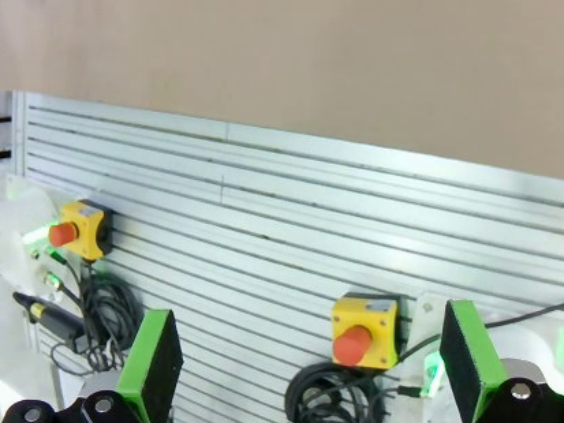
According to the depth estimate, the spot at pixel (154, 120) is 722 millimeters from the camera.
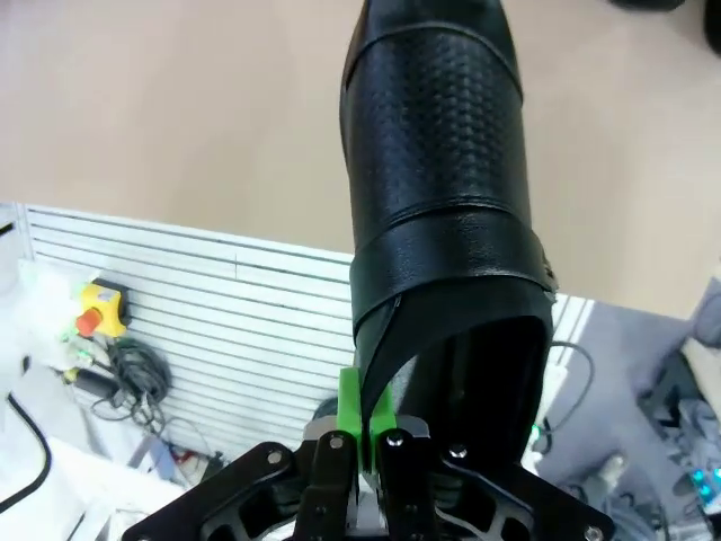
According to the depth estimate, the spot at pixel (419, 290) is 115 millimeters from the camera.
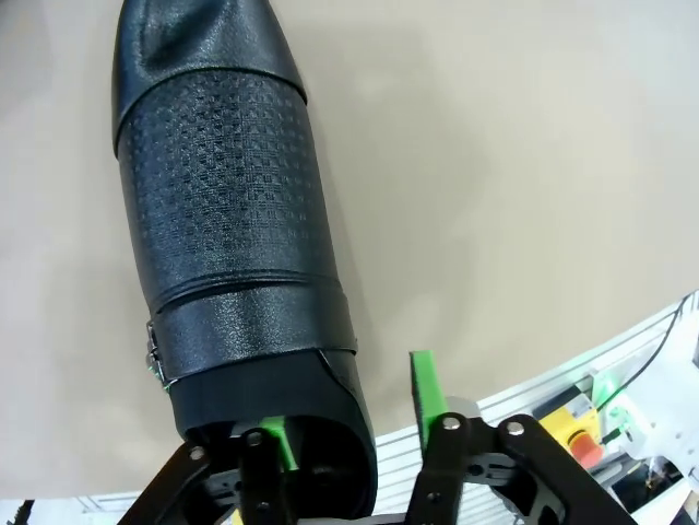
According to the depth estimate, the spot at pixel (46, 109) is 144 millimeters from the camera.
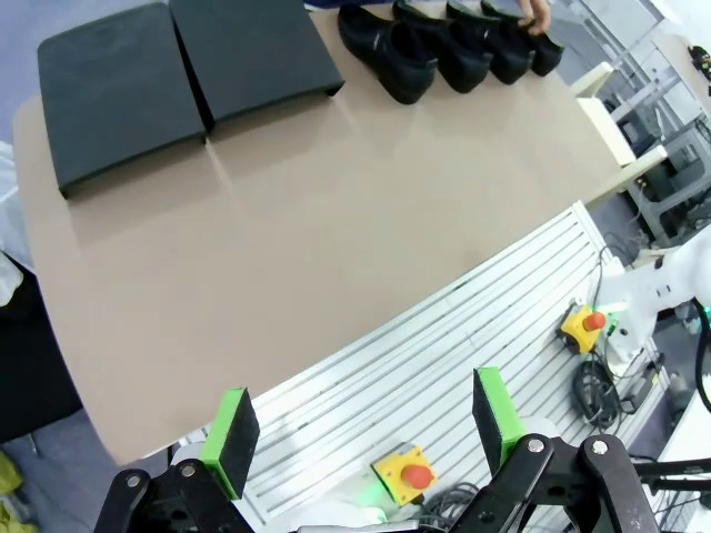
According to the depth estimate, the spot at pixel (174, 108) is 468 millimeters from the camera.
